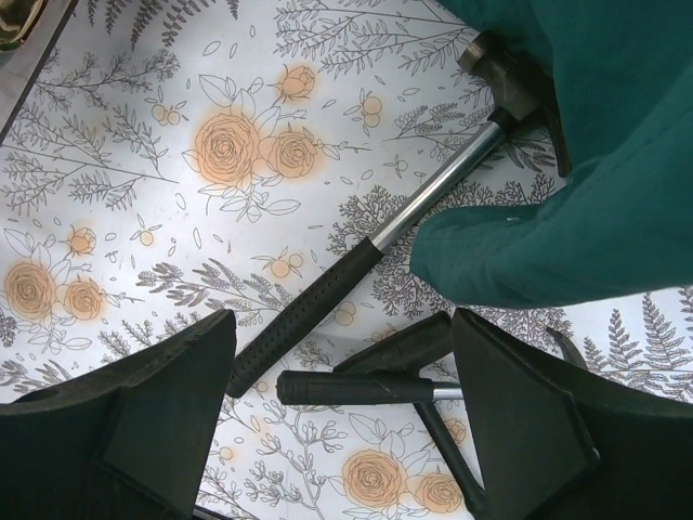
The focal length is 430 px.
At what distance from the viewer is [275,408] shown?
0.877 feet

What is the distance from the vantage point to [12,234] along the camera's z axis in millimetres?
282

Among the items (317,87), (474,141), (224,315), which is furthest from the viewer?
(317,87)

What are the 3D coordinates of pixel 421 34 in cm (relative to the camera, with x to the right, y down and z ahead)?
(4.0, -12.3, 22.4)

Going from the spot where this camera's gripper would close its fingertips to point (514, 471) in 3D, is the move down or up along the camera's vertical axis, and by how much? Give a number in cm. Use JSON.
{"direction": "down", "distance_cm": 2.7}

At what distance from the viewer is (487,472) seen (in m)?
0.11

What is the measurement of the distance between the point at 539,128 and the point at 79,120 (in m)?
0.27

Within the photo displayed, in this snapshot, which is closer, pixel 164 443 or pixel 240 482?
pixel 164 443

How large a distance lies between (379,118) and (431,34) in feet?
0.17

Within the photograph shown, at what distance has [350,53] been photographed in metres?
0.23

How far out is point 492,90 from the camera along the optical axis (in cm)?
21.4

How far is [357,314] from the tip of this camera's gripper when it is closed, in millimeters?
102

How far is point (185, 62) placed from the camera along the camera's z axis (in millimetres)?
248

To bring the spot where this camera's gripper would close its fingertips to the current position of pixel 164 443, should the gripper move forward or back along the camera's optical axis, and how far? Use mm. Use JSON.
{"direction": "back", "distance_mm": 57}

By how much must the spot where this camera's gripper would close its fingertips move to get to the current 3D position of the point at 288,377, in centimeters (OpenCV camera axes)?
(-2.9, 3.9, 6.9)

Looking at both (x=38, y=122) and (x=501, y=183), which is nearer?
(x=501, y=183)

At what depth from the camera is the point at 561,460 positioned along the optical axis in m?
0.07

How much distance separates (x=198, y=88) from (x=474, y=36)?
0.16 meters

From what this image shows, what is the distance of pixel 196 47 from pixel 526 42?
0.18 meters

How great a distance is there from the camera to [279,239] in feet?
0.83

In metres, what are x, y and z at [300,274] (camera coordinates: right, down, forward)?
(-0.028, 0.006, 0.253)

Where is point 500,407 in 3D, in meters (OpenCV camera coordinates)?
(0.037, 0.035, 0.102)

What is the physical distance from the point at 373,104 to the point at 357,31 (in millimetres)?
40

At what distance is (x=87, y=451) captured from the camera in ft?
0.21

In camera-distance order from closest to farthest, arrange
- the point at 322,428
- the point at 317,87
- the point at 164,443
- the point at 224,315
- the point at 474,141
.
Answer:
1. the point at 164,443
2. the point at 224,315
3. the point at 474,141
4. the point at 317,87
5. the point at 322,428

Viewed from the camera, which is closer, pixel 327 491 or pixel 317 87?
pixel 317 87

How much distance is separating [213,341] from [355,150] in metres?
0.15
